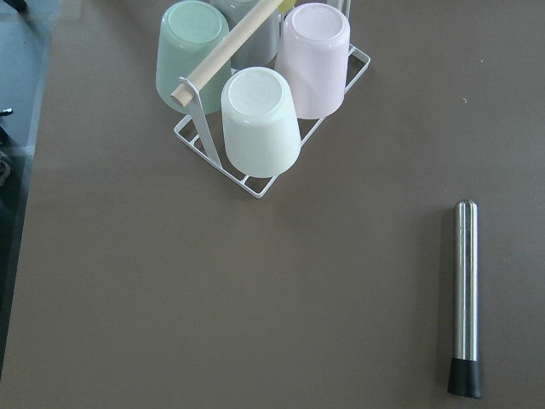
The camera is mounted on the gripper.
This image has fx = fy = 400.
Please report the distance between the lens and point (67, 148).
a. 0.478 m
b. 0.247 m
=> a. 0.478 m
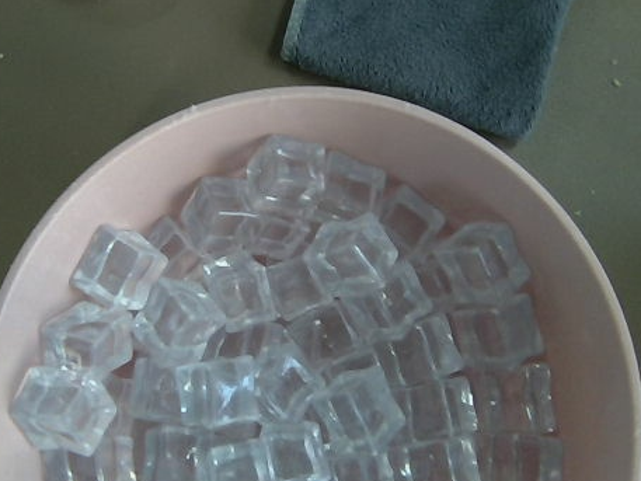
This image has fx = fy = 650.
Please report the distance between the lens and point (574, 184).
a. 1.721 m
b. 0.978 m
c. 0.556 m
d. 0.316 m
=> d. 0.316 m
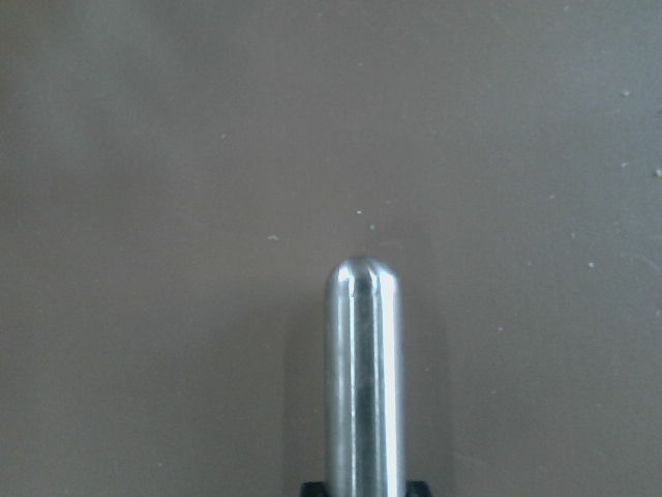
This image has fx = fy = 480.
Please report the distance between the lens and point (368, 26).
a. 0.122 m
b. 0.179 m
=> b. 0.179 m
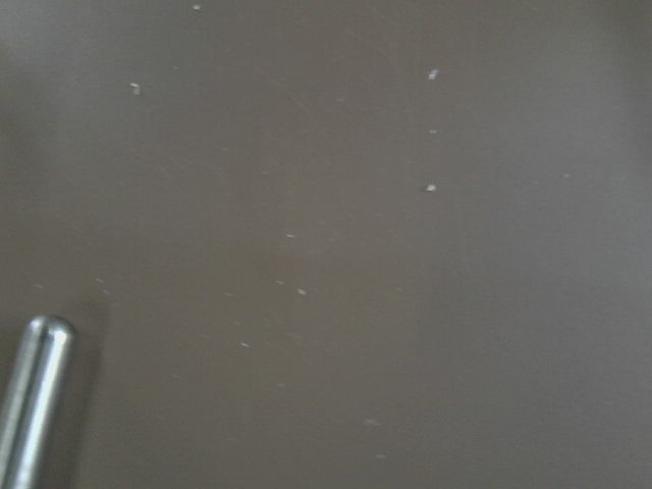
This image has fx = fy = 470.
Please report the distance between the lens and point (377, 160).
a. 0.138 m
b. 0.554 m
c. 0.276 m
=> c. 0.276 m
